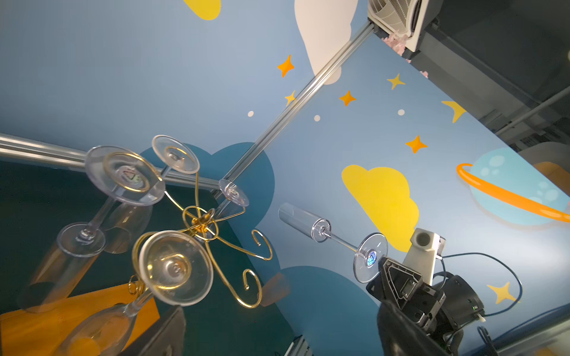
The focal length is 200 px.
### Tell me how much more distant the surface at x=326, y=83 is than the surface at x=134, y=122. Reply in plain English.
Around 27.8 centimeters, I think.

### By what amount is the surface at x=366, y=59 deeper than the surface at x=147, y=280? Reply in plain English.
My estimate is 58.7 centimeters.

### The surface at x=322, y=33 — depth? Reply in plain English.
63.6 centimeters from the camera.

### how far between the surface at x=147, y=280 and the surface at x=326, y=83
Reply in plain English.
The distance is about 84.3 centimeters.

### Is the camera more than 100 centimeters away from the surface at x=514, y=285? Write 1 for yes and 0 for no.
0

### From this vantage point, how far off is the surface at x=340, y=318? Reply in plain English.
The camera is 76.0 centimeters from the surface at x=340, y=318.

